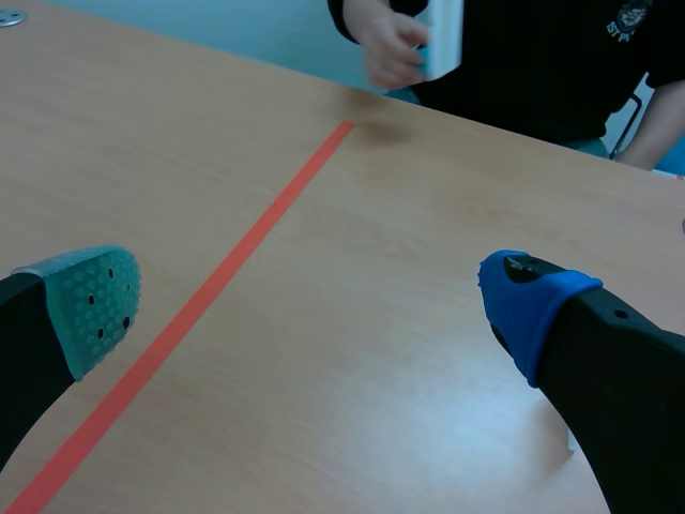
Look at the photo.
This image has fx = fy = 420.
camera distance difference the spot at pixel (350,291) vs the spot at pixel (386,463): 9.5 centimeters
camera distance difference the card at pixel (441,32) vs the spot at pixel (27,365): 36.5 centimeters
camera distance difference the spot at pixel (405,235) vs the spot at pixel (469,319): 6.4 centimeters
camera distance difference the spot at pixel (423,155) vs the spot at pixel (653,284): 11.4 centimeters
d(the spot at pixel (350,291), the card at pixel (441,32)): 29.4 centimeters
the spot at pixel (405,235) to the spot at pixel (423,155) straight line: 14.7 centimeters
